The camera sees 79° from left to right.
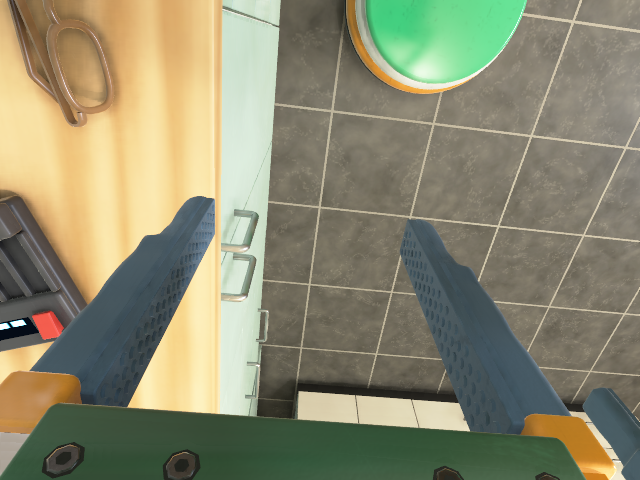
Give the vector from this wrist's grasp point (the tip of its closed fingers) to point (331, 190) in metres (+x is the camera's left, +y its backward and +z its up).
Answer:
(-0.041, -1.076, 0.152)

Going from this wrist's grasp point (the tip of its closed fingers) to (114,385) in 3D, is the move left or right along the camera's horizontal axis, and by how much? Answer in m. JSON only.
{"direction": "left", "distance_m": 0.038}

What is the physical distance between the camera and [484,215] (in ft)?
4.239

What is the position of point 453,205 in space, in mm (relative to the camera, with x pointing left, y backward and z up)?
(-436, -1274, 113)

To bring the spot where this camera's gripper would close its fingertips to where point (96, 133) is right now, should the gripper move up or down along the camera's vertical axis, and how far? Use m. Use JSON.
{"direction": "up", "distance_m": 0.073}

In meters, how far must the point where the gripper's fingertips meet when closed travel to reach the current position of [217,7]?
0.190

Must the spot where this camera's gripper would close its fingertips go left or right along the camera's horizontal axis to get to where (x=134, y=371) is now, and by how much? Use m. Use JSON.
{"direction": "left", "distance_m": 0.039}

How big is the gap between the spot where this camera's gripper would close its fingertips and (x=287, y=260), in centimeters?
119.9

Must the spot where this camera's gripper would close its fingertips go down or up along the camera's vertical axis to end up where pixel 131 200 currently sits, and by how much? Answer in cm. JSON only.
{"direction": "up", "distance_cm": 2.6}

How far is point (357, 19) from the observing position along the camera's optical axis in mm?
898

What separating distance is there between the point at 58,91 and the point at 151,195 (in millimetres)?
93

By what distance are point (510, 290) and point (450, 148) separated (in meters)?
0.606

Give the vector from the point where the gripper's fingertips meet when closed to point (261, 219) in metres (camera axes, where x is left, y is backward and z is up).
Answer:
(0.144, -0.816, 0.046)

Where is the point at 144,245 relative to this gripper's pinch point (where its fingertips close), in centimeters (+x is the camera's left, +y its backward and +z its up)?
(5.0, 4.8, -0.8)

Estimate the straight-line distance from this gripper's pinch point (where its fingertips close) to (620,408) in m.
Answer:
0.188

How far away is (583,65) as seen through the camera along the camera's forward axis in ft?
3.562

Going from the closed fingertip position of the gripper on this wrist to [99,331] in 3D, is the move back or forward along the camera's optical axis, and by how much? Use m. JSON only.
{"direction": "back", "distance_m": 0.083}

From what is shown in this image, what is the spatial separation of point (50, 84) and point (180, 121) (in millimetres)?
80

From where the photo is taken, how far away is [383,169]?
121.5 centimetres

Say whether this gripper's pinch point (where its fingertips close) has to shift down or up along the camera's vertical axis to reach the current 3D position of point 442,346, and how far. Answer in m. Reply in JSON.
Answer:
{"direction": "down", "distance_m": 0.038}
